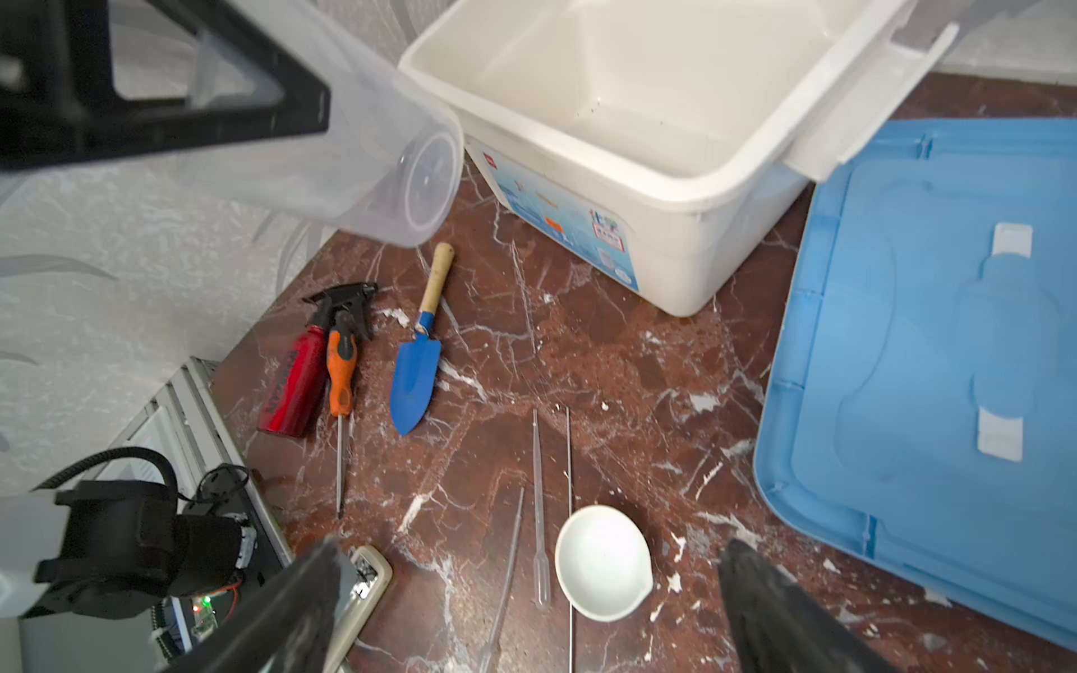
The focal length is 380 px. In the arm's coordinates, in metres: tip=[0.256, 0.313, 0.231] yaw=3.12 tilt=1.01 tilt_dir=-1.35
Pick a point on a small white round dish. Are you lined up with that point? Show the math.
Small white round dish: pixel (600, 554)
Where the gripper would land if it went straight down: (625, 557)
Offset right in the picture ≈ -0.018 m
Offset up in the picture ≈ 0.002 m
Picture right, in the arm's axes = (cos(yaw), sin(yaw)) = (cos(3.12), sin(3.12)) = (-1.000, 0.022)
Picture up, in the arm's axes = (-sin(yaw), cos(yaw)) = (-0.022, -1.000)
Move = offset right × picture right + offset up × picture up = -0.018 × (-1.000, 0.022) + 0.002 × (-0.022, -1.000) = (0.018, -0.002) m
Target = tip + move = (0.256, 0.313) + (0.018, -0.002) = (0.274, 0.311) m
Distance to move = √(0.018² + (-0.002)²) = 0.018 m
Lined up (within 0.02 m)? 0.018 < 0.02, so yes
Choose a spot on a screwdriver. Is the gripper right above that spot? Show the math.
Screwdriver: pixel (342, 354)
Where the gripper would land if it went straight down: (625, 557)
Offset right in the picture ≈ -0.288 m
Offset up in the picture ≈ 0.192 m
Picture right, in the arm's axes = (cos(yaw), sin(yaw)) = (cos(3.12), sin(3.12)) = (-1.000, 0.022)
Picture up, in the arm's axes = (-sin(yaw), cos(yaw)) = (-0.022, -1.000)
Move = offset right × picture right + offset up × picture up = -0.288 × (-1.000, 0.022) + 0.192 × (-0.022, -1.000) = (0.284, -0.198) m
Target = tip + move = (0.256, 0.313) + (0.284, -0.198) = (0.540, 0.115) m
Distance to move = √(0.284² + (-0.198)²) = 0.346 m
Lined up (within 0.02 m)? 0.346 ≥ 0.02, so no
